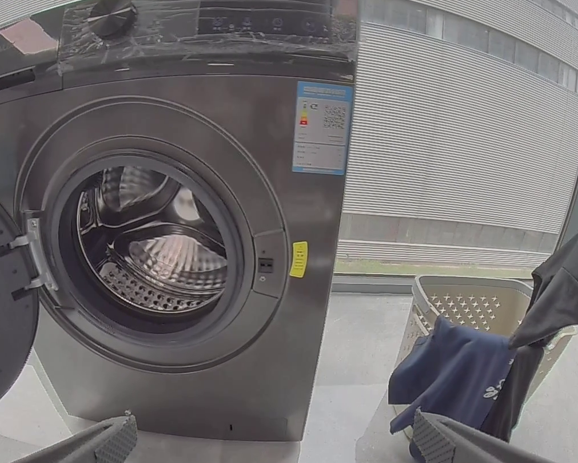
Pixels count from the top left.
What is the distance between the washer seen at column 179, row 174 and the drum seen at column 159, row 253, measured point to point? No need to be exact. Answer: About 32 cm.
Quick one: the washer seen at column 179, row 174 or the drum seen at column 159, row 253, which is farther out from the camera? Answer: The drum.
Say the depth of point column 10, row 287. No need to be exact. Answer: About 35 cm.
Can you tell how far point column 75, row 126 is from the camera? No need to be exact. Answer: About 35 cm.
does point column 243, row 14 sit closer to the lens than point column 425, row 355 does
Reply YES or NO. Answer: YES.
Out of point column 406, row 304 and point column 150, row 416, which is closer in? Answer: Point column 150, row 416.
